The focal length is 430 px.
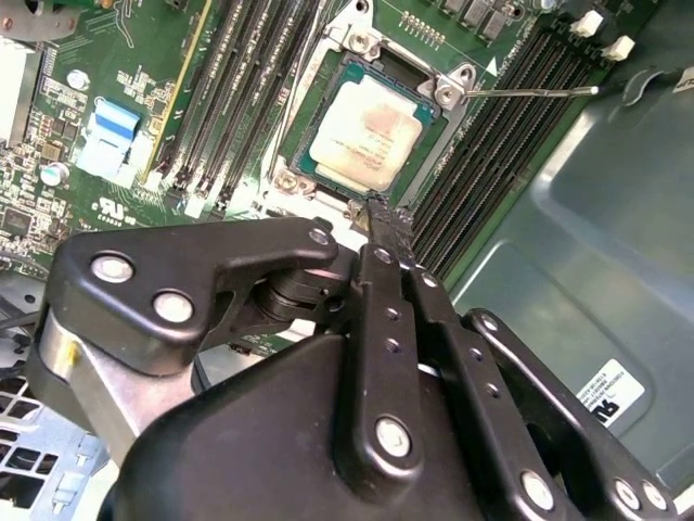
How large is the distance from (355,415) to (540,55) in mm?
195

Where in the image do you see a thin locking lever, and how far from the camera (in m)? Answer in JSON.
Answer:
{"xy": [531, 91], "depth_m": 0.202}

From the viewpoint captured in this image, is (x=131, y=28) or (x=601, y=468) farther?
(x=131, y=28)

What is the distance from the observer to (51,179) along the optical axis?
7.49 inches

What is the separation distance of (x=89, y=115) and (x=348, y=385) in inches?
7.14

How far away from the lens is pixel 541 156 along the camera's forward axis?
0.219 meters

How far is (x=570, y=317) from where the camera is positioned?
0.174 metres

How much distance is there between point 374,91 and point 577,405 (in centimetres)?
14.6

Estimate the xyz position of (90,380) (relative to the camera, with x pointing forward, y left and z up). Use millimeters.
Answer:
(68, 41, -19)

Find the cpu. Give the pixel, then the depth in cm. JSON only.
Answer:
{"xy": [367, 132], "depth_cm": 19.7}

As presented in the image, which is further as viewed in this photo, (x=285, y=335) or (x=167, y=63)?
(x=285, y=335)

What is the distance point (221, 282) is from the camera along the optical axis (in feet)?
0.286

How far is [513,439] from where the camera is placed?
0.074m

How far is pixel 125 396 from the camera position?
2.54 inches

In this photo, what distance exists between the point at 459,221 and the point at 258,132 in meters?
0.113

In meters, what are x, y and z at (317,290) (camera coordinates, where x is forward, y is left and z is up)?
(0.113, 0.007, -0.008)

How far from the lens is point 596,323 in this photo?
0.534 feet

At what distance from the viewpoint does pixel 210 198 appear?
20.4cm

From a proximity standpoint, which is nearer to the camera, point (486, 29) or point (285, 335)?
point (486, 29)
